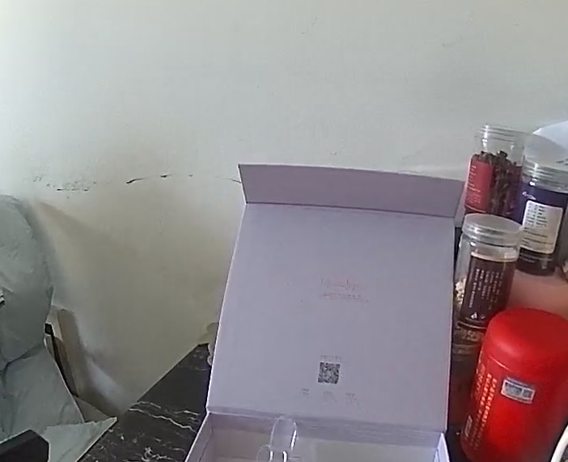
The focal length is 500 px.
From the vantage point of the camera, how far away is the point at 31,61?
848 mm

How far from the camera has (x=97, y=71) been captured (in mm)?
786

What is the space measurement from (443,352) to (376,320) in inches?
2.78

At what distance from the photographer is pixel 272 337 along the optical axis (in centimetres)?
46.6

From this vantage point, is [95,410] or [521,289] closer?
[521,289]

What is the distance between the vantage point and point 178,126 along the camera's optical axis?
74.4 centimetres

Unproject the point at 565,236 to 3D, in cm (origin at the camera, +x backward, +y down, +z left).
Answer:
(-50.0, -0.7, -31.2)

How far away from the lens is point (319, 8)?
0.610 m

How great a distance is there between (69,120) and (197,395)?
56.8 cm

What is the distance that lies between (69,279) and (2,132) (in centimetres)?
35.9

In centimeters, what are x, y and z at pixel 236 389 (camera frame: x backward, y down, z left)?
(-44.6, 14.4, 4.7)

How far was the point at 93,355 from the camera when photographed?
3.226 feet

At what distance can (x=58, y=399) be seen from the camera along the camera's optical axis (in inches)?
34.70

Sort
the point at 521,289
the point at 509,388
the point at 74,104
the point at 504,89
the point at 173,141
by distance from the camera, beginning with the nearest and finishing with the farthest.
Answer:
the point at 509,388, the point at 521,289, the point at 504,89, the point at 173,141, the point at 74,104

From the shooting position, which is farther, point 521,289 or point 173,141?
point 173,141

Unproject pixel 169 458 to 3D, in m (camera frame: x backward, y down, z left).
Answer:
(-0.457, 0.219, 0.124)

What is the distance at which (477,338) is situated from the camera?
45.4 cm

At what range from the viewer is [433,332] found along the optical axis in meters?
0.447

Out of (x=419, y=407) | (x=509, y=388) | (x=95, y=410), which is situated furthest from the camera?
(x=95, y=410)

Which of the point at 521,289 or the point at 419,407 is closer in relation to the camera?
the point at 419,407

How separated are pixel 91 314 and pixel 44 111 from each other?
1.345ft

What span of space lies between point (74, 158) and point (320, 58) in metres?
0.485

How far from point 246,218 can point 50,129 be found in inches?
21.93
